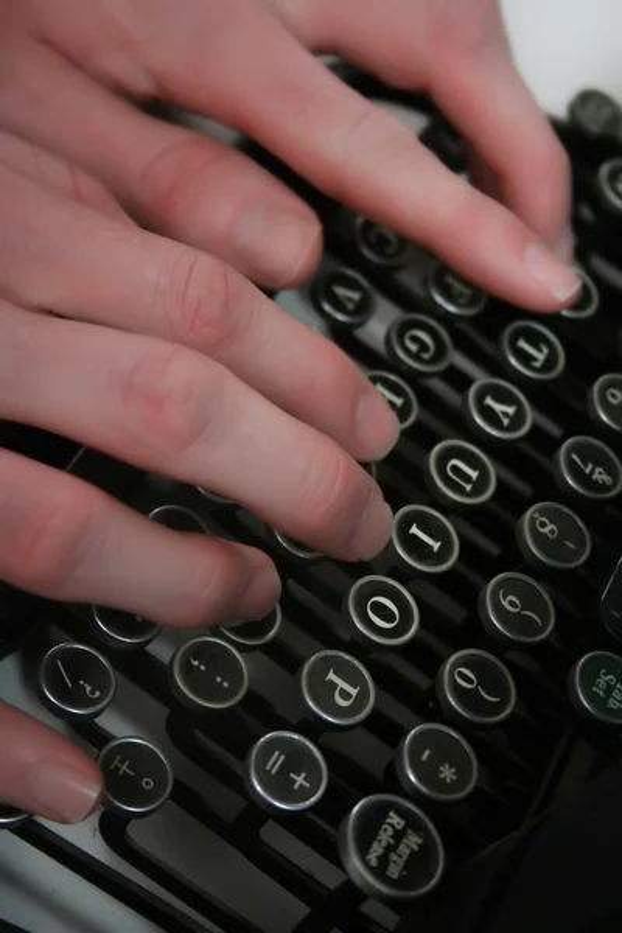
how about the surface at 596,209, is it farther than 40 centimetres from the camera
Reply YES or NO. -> NO.
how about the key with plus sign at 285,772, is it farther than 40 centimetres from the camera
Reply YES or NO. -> NO.
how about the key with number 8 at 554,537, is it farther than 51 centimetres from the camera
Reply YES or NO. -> NO.
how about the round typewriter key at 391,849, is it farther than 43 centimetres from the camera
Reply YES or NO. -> NO.
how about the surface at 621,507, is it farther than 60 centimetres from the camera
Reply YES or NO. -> NO.
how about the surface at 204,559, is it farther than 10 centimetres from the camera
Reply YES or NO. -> YES.
